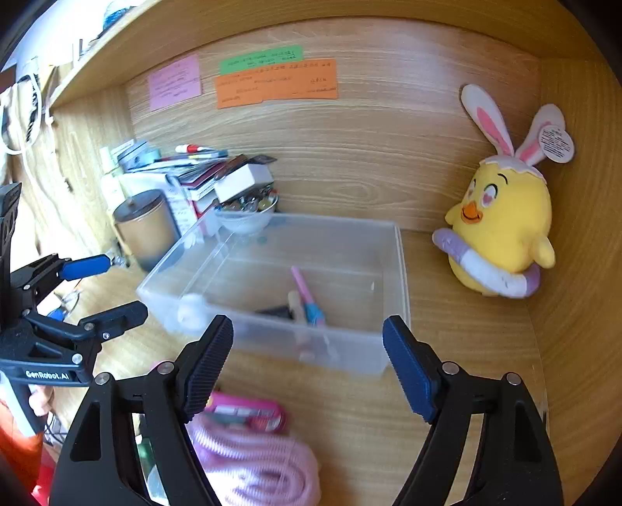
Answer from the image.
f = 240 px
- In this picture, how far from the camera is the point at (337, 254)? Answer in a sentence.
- The camera is 0.319 meters from the point at (337, 254).
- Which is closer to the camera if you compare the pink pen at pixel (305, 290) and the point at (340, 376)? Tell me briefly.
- The point at (340, 376), I think.
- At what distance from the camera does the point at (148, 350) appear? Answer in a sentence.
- I'd say 0.233 meters.
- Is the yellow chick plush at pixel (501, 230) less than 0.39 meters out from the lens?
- yep
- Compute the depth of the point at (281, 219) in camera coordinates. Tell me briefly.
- Close to 0.305 meters.
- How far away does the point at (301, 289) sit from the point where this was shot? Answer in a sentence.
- I'd estimate 0.296 meters.
